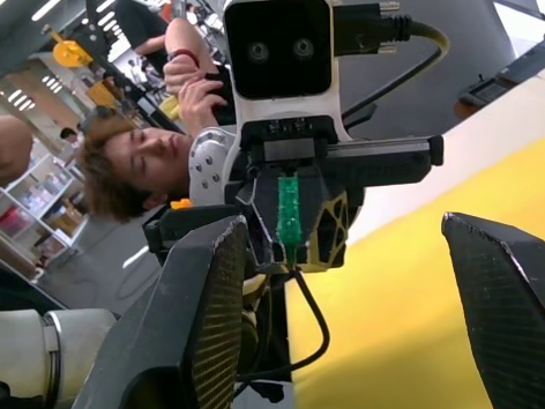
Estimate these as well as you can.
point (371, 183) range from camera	7.0 inches
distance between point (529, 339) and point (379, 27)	6.1 inches
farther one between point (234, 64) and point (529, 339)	Point (234, 64)
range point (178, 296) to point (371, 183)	4.9 inches
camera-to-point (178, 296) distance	2.7 inches
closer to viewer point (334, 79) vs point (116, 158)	Point (334, 79)
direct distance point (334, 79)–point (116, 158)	30.6 inches
